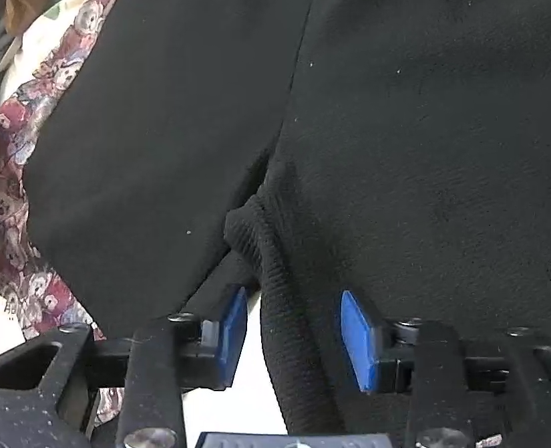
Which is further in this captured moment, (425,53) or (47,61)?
(47,61)

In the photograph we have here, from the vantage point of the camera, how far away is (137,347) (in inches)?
3.35

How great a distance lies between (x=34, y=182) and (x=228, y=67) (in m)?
0.218

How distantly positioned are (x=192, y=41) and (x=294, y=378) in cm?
23.3

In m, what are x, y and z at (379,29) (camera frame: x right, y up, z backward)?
(0.051, 0.095, -0.226)

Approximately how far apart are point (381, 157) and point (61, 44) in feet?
1.260

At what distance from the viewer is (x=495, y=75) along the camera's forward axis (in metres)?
0.192

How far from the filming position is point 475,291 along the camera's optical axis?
7.14 inches

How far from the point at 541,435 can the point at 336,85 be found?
20.6 cm

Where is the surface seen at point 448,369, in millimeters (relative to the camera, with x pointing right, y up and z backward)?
(28, -25, -76)

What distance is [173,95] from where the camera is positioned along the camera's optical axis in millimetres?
316

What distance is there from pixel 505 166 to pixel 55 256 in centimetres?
30.4

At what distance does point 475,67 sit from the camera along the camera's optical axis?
0.648 feet

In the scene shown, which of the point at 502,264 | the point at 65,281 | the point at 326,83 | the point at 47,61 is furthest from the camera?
the point at 47,61

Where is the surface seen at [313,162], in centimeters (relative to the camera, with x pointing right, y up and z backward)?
(1.8, 2.9, -23.6)

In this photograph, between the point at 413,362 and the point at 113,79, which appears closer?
the point at 413,362

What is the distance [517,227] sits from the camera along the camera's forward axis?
0.176 m

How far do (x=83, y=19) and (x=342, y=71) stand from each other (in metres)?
0.328

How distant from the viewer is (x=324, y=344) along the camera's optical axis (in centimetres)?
21.2

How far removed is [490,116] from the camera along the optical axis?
0.190 meters

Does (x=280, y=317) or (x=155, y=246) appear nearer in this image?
(x=280, y=317)

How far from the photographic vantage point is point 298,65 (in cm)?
25.4

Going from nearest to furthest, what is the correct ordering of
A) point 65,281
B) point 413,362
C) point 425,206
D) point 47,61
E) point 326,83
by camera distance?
point 413,362
point 425,206
point 326,83
point 65,281
point 47,61
